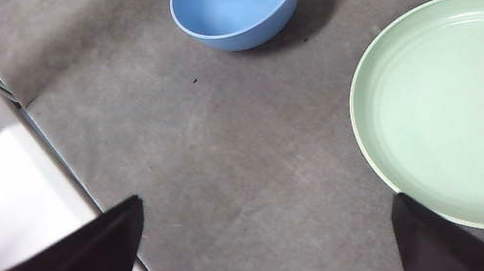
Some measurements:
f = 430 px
How far past the fingertips, in the pointing direction, is the blue bowl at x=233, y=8?
roughly 37.4 centimeters

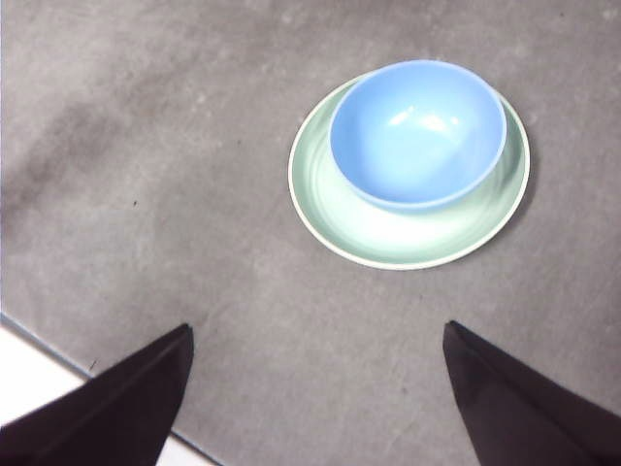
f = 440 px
How far past the fingertips, in the pointing direction, is the green plate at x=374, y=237?
roughly 24.0 centimeters

